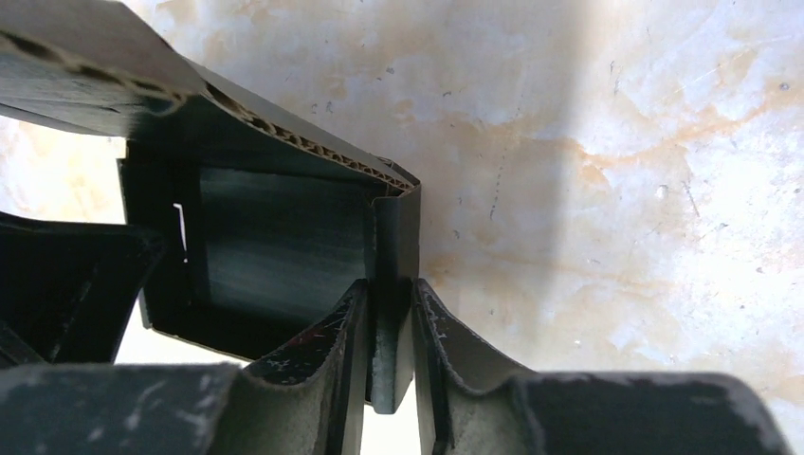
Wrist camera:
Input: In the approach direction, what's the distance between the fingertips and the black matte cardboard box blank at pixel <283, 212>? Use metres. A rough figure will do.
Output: 0.03
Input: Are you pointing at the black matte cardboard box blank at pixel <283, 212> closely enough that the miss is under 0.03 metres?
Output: No
